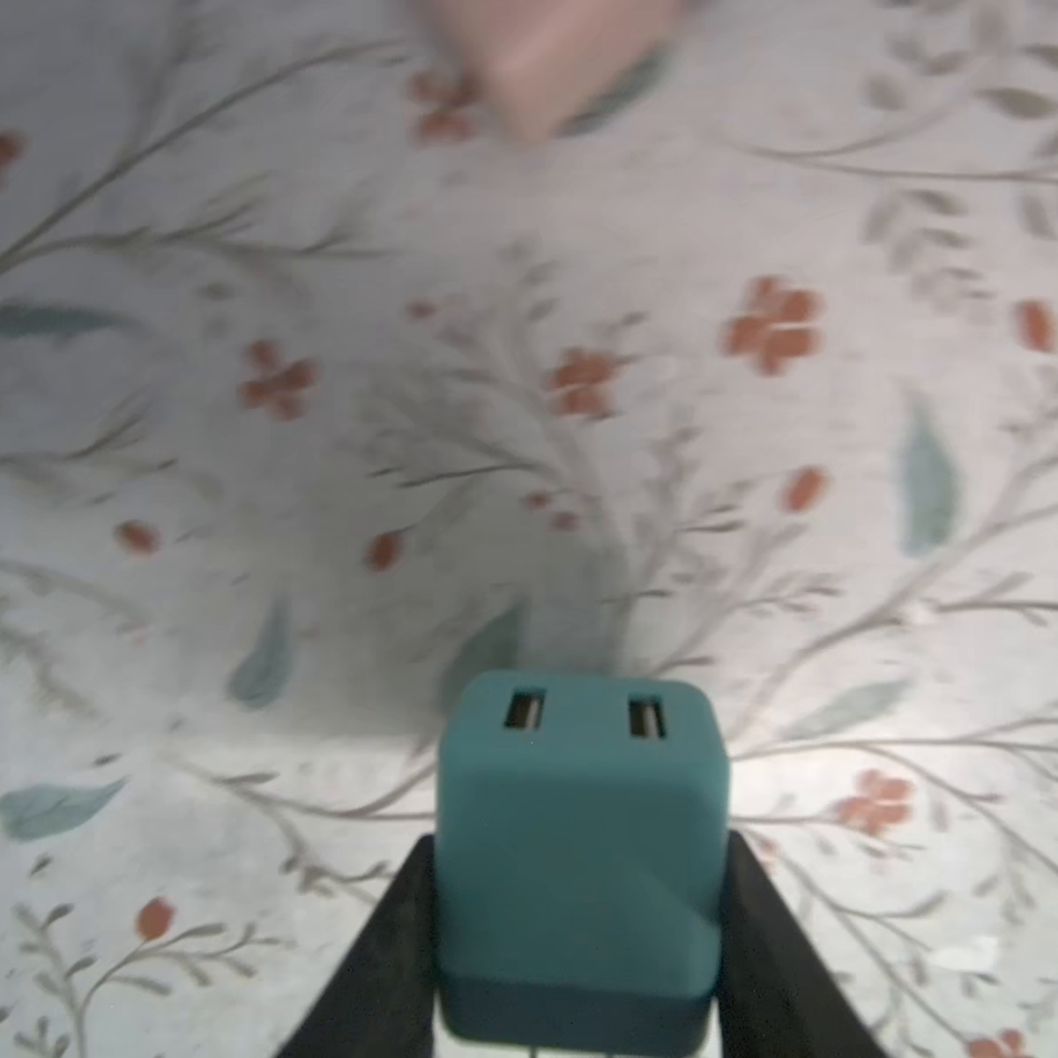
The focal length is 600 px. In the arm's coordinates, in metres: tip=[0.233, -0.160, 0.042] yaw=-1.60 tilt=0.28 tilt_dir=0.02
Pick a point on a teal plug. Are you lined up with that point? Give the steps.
Teal plug: at (583, 765)
Where the gripper would land: (570, 873)
Offset right in the picture ≈ 0.002 m
Offset up in the picture ≈ 0.026 m
Picture right, in the arm's axes = (cos(yaw), sin(yaw)) = (cos(-1.60), sin(-1.60)) = (-0.029, -1.000)
Picture up, in the arm's axes = (-sin(yaw), cos(yaw)) = (1.000, -0.029)
Move = offset right · picture right + offset up · picture up = 0.002 · (-0.029, -1.000) + 0.026 · (1.000, -0.029) = (0.026, -0.003) m
Goal = tip + move = (0.233, -0.160) + (0.026, -0.003) = (0.259, -0.163) m
Distance to move = √(0.026² + (-0.003)²) = 0.026 m
Lined up (within 0.02 m)? 0.026 ≥ 0.02, so no
